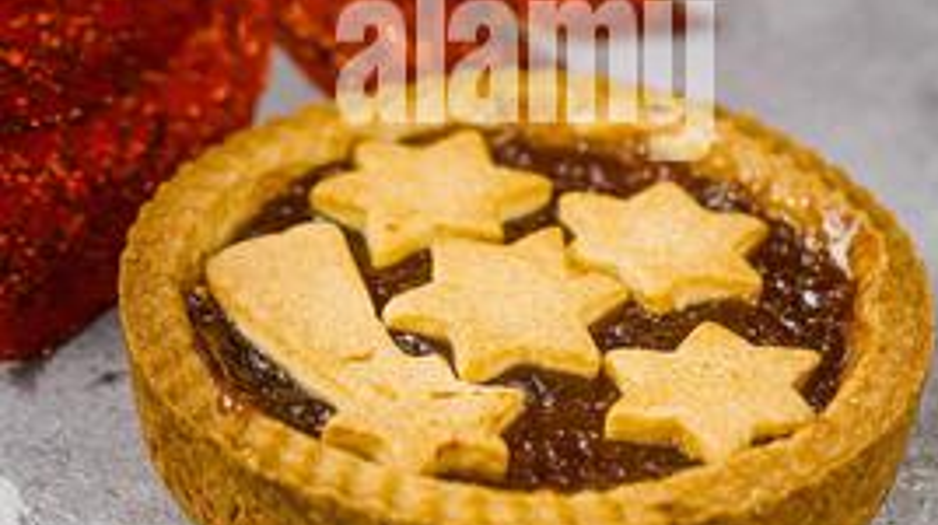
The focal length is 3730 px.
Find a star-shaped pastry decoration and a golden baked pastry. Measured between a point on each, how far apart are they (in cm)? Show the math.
Star-shaped pastry decoration: at (358, 358), depth ≈ 48.1 cm
Golden baked pastry: at (523, 369), depth ≈ 48.4 cm
Difference across the image ≈ 2.1 cm
Depth difference = 48.4 − 48.1 = 0.3 cm
Total distance = √(difference across the image² + depth difference²) = √(2.1² + 0.3²) = 2.1 cm
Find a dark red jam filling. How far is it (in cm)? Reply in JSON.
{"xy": [568, 400], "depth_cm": 47.8}
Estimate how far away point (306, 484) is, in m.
0.46
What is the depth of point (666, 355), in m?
0.48
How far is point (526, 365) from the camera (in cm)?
48.4
